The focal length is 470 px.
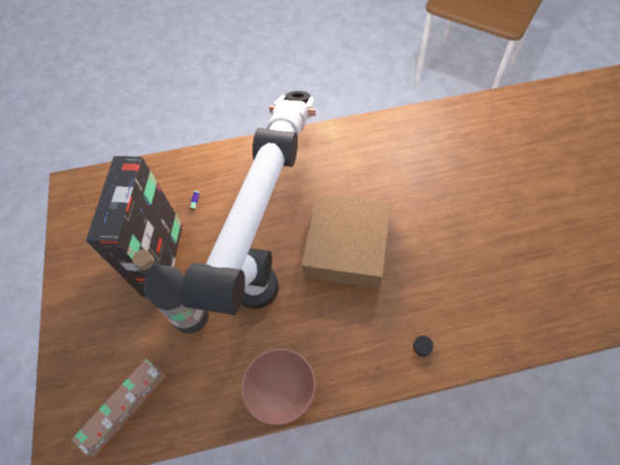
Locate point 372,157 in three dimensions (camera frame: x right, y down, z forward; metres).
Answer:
(0.166, -0.198, 1.244)

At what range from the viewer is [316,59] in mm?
2588

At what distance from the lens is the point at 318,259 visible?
1038 mm

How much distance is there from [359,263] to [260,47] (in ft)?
6.55

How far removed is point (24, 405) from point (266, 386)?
129.7cm

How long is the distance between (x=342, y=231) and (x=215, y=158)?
42.7cm

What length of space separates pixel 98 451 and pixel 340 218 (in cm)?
67.7

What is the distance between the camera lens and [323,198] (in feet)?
3.66

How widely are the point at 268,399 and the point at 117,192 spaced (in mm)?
498

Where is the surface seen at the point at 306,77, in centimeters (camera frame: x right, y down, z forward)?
(-1.6, -82.6, 252.5)

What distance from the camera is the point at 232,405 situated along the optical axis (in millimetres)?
963

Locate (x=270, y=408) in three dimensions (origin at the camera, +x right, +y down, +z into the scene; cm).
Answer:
(-7.8, 35.1, 94.8)

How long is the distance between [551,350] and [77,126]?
235.9 centimetres

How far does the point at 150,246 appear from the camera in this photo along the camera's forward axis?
99.0cm

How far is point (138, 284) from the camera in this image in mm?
1020

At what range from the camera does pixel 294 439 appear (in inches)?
65.73

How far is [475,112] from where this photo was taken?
1.30 m

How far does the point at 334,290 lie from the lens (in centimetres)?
107.0
